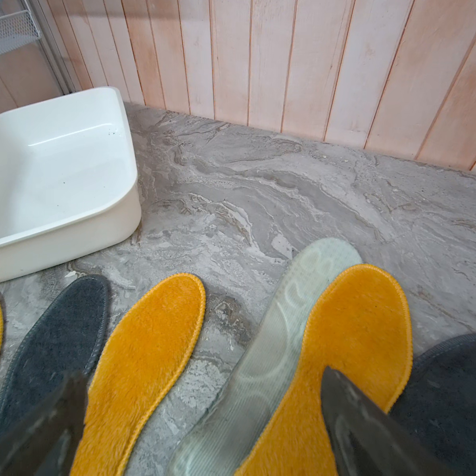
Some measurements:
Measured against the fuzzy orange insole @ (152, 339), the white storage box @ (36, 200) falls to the left in the image.
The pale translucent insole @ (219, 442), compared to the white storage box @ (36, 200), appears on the right side in the image.
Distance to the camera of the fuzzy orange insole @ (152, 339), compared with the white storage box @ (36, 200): closer.
